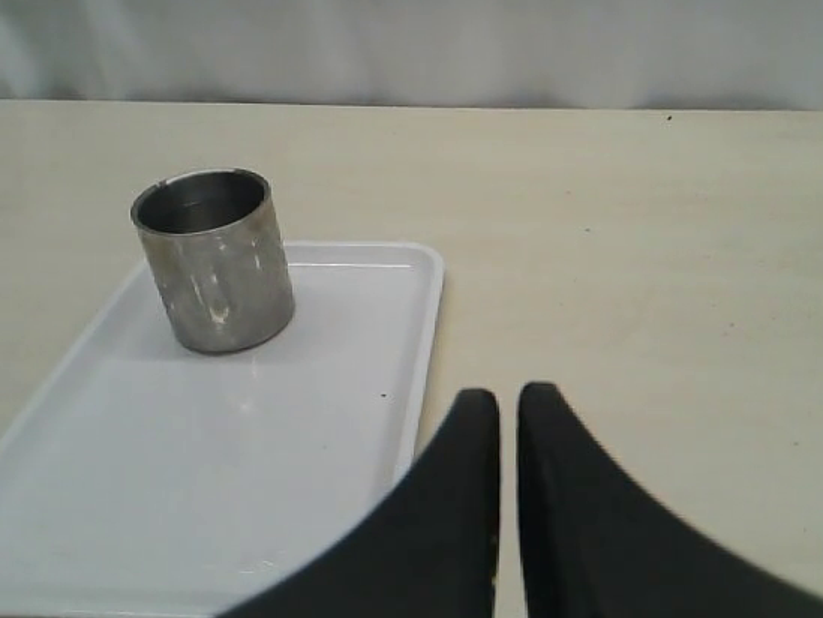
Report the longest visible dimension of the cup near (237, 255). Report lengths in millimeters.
101mm
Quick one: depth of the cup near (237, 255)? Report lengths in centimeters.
37.7cm
